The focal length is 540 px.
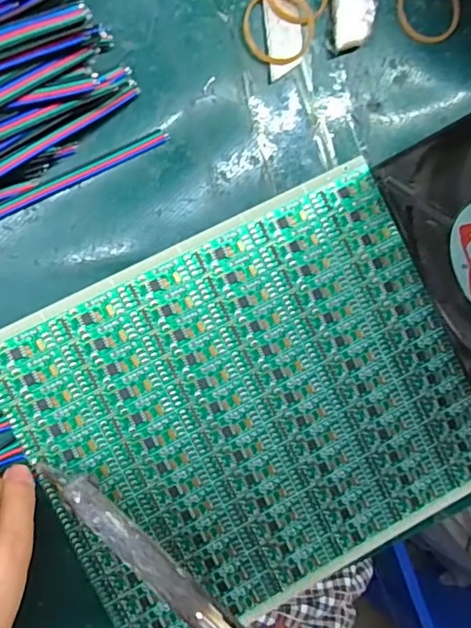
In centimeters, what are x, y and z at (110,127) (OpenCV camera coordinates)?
(-5.4, -8.0, 23.0)

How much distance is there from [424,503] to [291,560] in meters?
0.070

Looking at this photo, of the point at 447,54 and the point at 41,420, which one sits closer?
the point at 41,420

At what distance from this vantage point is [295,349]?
25.1 centimetres

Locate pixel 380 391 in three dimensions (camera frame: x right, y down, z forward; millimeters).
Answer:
(66, 36, 261)

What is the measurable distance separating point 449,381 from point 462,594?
3.091 ft

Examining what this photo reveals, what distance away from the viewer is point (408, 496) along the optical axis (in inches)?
10.45

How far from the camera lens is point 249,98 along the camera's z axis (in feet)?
0.808

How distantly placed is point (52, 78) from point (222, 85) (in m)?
0.076

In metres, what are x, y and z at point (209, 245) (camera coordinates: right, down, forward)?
(-0.012, -0.030, 0.242)

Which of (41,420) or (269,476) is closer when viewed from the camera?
(41,420)

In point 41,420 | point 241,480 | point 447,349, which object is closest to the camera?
point 41,420

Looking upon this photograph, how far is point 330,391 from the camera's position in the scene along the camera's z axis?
0.838ft

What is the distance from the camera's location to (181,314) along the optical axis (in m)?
0.238

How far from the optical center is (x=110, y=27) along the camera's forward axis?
0.232 metres

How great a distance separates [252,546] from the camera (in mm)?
245

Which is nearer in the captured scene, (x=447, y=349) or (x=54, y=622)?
(x=54, y=622)

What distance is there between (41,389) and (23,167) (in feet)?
0.304

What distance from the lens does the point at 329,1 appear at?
25.8 centimetres

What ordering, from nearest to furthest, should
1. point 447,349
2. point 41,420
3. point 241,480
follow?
point 41,420 < point 241,480 < point 447,349

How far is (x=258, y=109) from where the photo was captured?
0.248 metres

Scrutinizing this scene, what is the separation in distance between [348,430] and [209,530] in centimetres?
7.8

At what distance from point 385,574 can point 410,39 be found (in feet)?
2.802
